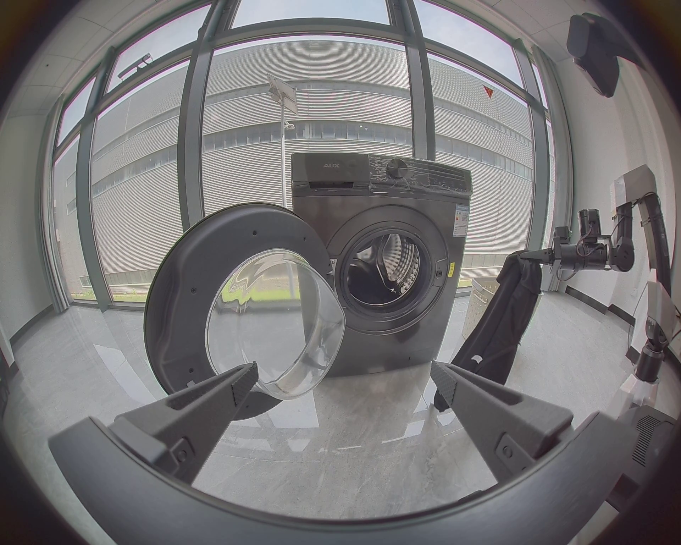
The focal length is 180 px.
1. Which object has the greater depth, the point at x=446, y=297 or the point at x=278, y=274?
Probably the point at x=446, y=297.
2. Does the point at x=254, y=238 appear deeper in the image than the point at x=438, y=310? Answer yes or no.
no
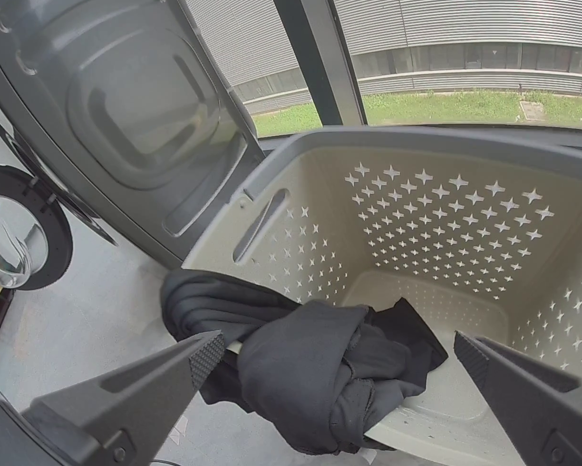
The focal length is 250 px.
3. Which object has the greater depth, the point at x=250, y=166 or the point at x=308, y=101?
Probably the point at x=308, y=101.
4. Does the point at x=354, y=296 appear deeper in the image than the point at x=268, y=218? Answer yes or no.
yes
